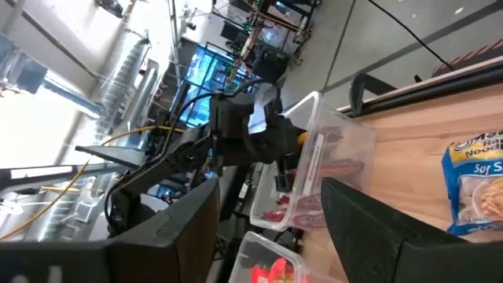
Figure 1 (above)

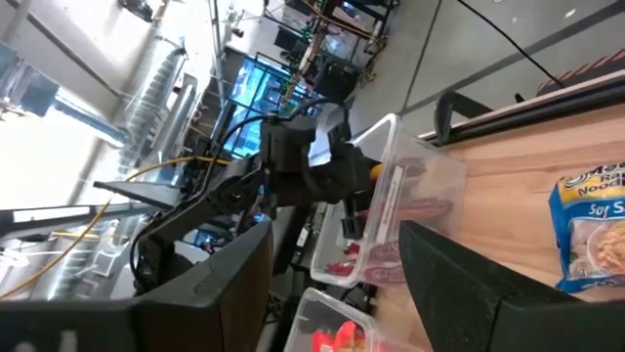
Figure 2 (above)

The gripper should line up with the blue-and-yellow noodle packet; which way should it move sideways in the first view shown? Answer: right
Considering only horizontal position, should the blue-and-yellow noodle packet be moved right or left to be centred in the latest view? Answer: left
